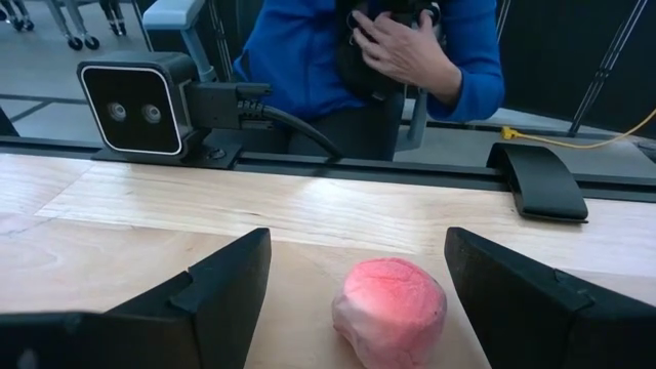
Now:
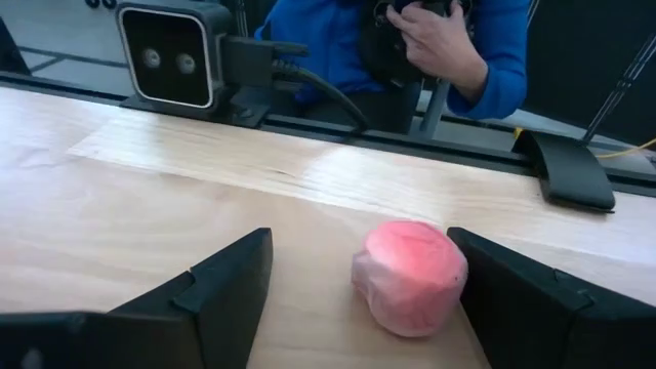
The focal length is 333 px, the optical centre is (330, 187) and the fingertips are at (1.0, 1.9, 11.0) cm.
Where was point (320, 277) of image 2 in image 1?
[302, 325]
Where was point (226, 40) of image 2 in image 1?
[189, 87]
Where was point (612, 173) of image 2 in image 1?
[583, 179]
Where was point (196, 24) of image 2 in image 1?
[157, 75]
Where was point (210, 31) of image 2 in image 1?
[172, 81]
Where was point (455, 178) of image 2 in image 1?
[430, 202]
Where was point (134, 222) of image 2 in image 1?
[106, 284]
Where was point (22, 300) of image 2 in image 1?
out of view
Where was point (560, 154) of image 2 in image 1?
[530, 165]
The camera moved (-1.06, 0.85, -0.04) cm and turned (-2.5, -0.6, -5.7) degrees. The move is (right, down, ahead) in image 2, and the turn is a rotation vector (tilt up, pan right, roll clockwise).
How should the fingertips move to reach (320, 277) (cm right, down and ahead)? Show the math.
Same point in image 1: (302, 325)
Lens distortion: small
With the camera's turn undone = (302, 325) rotated by (2.5, 0.6, 5.7) degrees = (293, 305)
Disparity in y = 305 − 277 = 28 px
Pixels from centre = 305 − 187 = 118 px
Depth = (focal length × move down − pixels from centre × move ahead) / disparity = (333 × 0.85 − 118 × (-0.04)) / 28 = (283.05 − (-4.72)) / 28 = 287.77 / 28 = 10.3 cm
Right of the camera = (x − centre x) × depth / focal length = (320 − 330) × 10.3 / 333 = -0.3 cm
Down from the camera = (y − centre y) × depth / focal length = (277 − 187) × 10.3 / 333 = 2.8 cm
Offset = (right, down, depth) − fingertips = (-0.3, 2.8, 10.3) − (1.0, 1.9, 11.0) = (-1.3, 0.9, -0.7) cm
If I closed now, would that point be between the fingertips? yes
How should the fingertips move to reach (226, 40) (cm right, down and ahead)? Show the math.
Same point in image 1: (189, 87)
Lens distortion: small
With the camera's turn undone = (189, 87) rotated by (2.5, 0.6, 5.7) degrees = (202, 58)
Disparity in x = 202 − 226 = -24 px
Pixels from centre = 202 − 330 = -128 px
Depth = (focal length × move right − pixels from centre × move ahead) / disparity = (333 × (-1.06) − (-128) × (-0.04)) / (-24) = (-352.98 − 5.12) / (-24) = -358.1 / (-24) = 14.9 cm
Right of the camera = (x − centre x) × depth / focal length = (226 − 330) × 14.9 / 333 = -4.7 cm
Down from the camera = (y − centre y) × depth / focal length = (40 − 187) × 14.9 / 333 = -6.6 cm
Offset = (right, down, depth) − fingertips = (-4.7, -6.6, 14.9) − (1.0, 1.9, 11.0) = (-5.7, -8.5, 3.9) cm
If I closed now, would that point be between the fingertips? no
